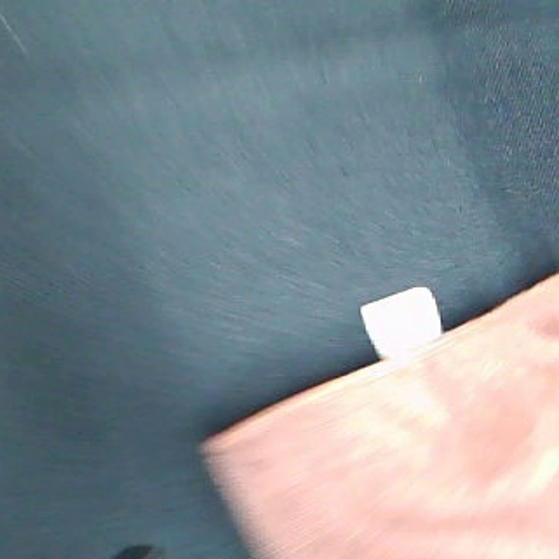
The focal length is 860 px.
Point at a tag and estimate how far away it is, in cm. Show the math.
Pixel: (403, 321)
Endpoints: (393, 294), (412, 348)
Size in pixels = √((412 − 393)² + (348 − 294)²) = 57 px
True size ≈ 2.4 cm
Depth = focal length × true size ÷ size in pixels = 860 × 2.4 ÷ 57 = 36.2 cm
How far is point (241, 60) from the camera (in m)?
0.35
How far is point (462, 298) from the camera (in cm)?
36.4
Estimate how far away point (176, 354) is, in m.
0.32
